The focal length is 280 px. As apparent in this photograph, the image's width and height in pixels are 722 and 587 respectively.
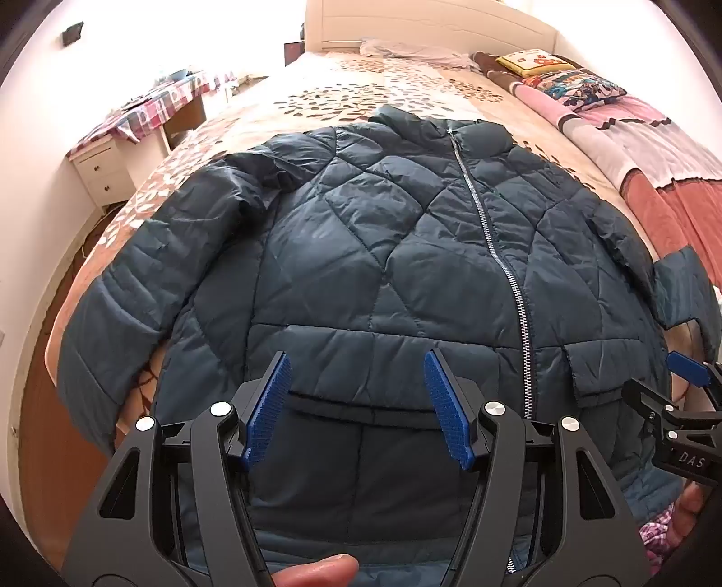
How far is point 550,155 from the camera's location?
1.504 ft

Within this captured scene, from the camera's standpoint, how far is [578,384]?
0.150 m

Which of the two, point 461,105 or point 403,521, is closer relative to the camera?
point 403,521

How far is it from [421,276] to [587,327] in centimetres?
16.6

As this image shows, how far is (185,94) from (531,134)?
169.7 cm

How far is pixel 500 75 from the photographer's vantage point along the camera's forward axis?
90.5 cm

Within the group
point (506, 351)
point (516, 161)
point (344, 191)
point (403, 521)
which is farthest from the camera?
point (516, 161)

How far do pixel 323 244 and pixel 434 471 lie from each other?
0.619 ft

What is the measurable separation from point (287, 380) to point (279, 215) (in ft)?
0.598

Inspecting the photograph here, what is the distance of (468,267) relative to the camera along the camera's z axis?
0.208 metres

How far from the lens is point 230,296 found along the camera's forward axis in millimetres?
193

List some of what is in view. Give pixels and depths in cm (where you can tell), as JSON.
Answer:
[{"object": "bed", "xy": [361, 81], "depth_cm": 68.9}, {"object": "dark teal quilted puffer jacket", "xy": [384, 253], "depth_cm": 21.6}, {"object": "white nightstand", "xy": [99, 172]}]

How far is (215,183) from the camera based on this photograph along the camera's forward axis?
0.229 meters

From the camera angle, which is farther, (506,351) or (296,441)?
(506,351)

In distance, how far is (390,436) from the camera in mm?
153

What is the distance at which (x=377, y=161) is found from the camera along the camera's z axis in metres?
0.326

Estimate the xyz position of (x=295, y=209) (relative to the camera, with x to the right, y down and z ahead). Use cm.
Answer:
(-6.0, -7.6, 25.3)

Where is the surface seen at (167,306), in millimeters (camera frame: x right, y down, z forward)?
(-161, 15, 191)
